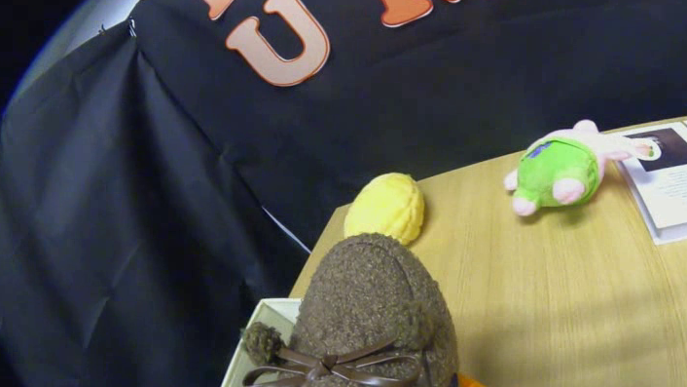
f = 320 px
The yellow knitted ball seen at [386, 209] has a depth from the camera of 54 cm.
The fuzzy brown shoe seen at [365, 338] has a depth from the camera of 12 cm.
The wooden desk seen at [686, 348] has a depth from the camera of 13 cm.
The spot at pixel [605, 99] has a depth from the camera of 49 cm.
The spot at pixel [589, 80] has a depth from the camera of 49 cm.
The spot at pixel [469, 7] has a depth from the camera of 52 cm.
